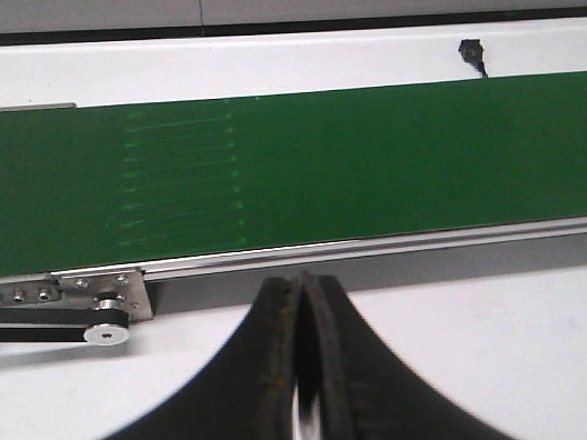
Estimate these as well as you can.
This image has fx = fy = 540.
Between the point at (x=446, y=282) and the point at (x=331, y=271), how far is it, in mm? About 88 mm, straight-line.
what depth is the point at (x=446, y=282) at
Use mm. The camera is 423 mm from the point at (x=446, y=282).
Which sits further from the lens, the point at (x=170, y=417) or the point at (x=409, y=57)? The farther one is the point at (x=409, y=57).
Would the point at (x=365, y=2) be farther from the viewpoint than the point at (x=331, y=271)? yep
